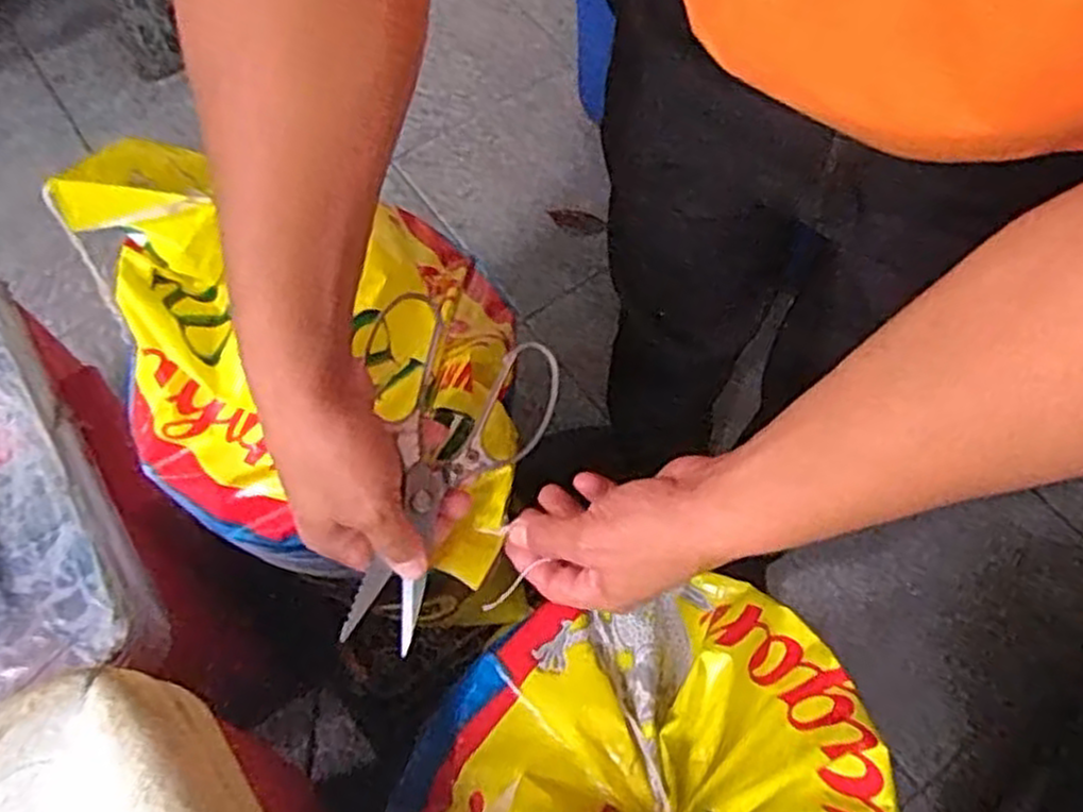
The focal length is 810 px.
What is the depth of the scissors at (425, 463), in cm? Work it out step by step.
Edges: (449, 300), (347, 640)
Actual size across the line of sight ≈ 20.0 cm
Size in pixels = √((449 − 347)² + (640 − 300)²) = 355 px
Depth = focal length × actual size / size in pixels = 810 × 20.0 / 355 = 45.6 cm
